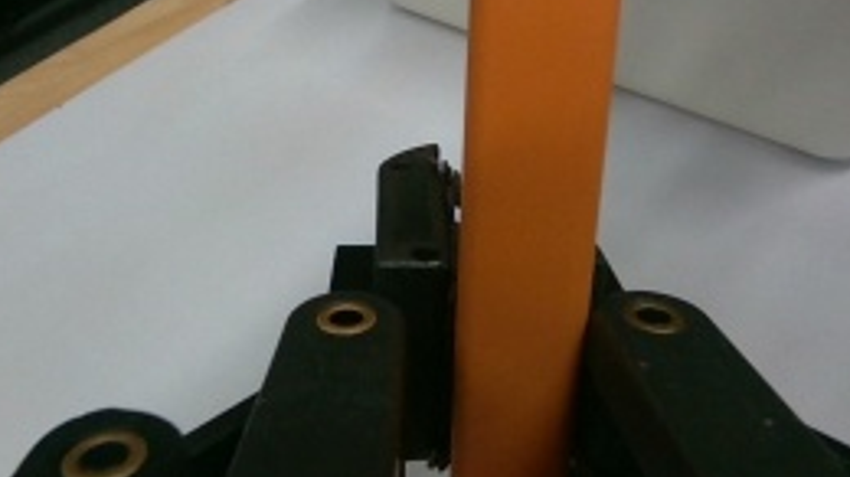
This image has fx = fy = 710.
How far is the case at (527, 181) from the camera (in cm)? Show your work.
Actual size ~ 1.3 cm
Edge pixels: (461, 179), (599, 185)
Size in the image = sqrt((599 - 461)**2 + (185 - 179)**2) = 138 px
Depth = focal length * actual size / size in the image = 710 * 1.3 / 138 = 6.7 cm
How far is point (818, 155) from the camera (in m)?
0.285
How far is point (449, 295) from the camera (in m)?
0.085
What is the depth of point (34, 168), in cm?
36.4
